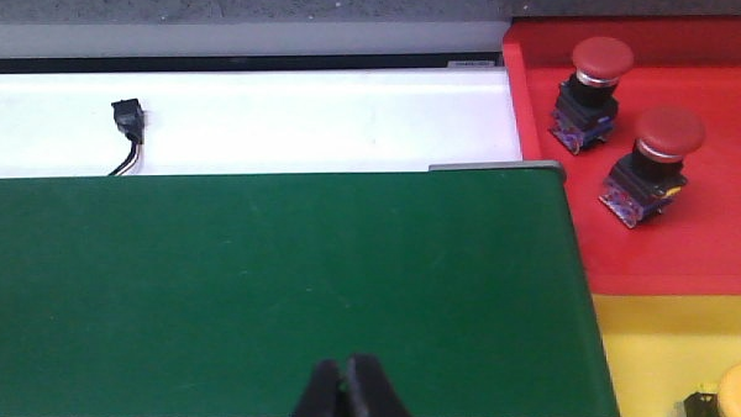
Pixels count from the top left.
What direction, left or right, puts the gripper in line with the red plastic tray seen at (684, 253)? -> Right.
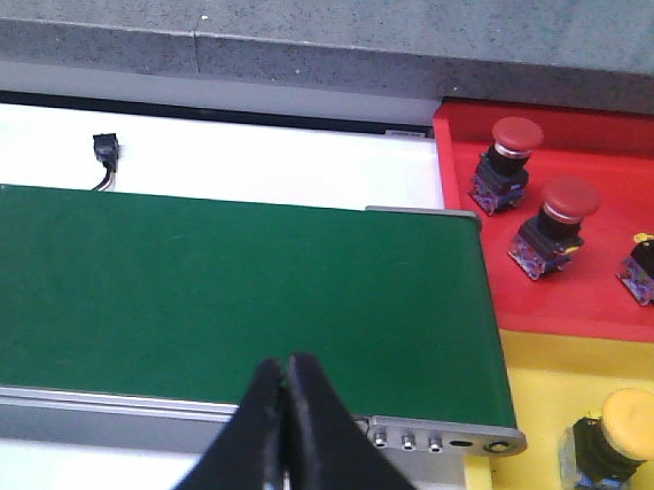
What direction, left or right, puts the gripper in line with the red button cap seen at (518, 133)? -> Right.
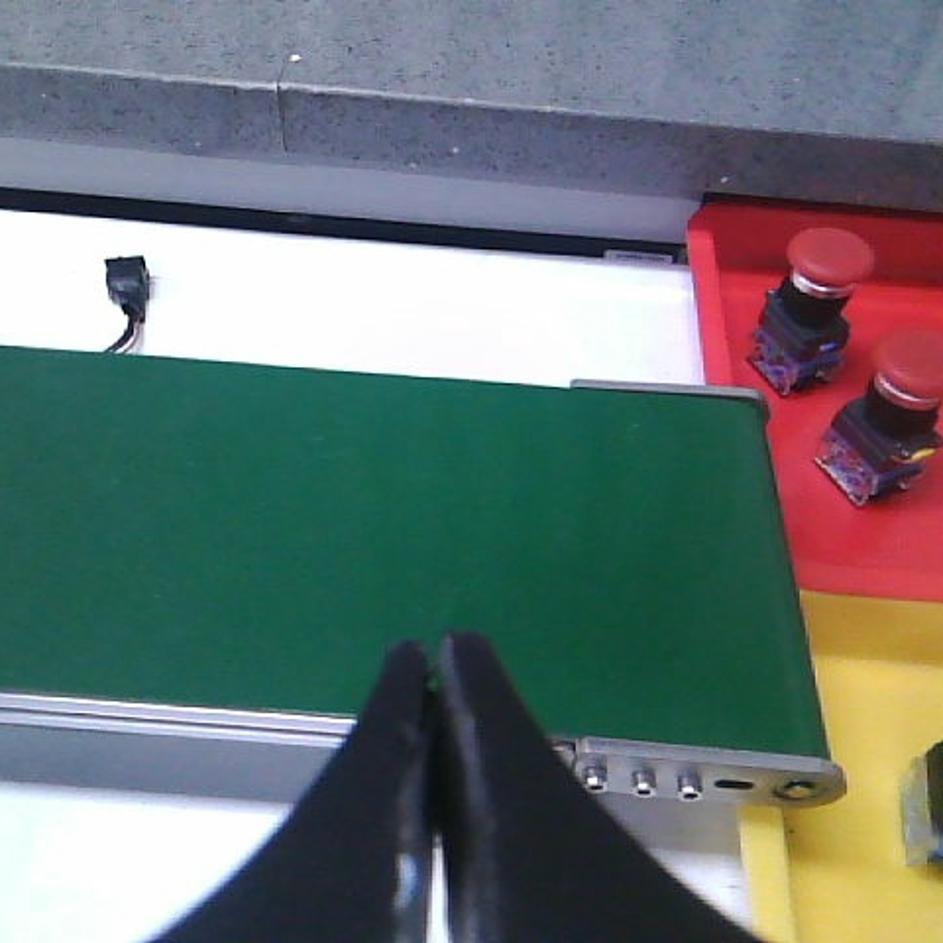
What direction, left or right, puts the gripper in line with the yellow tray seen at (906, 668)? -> Right.
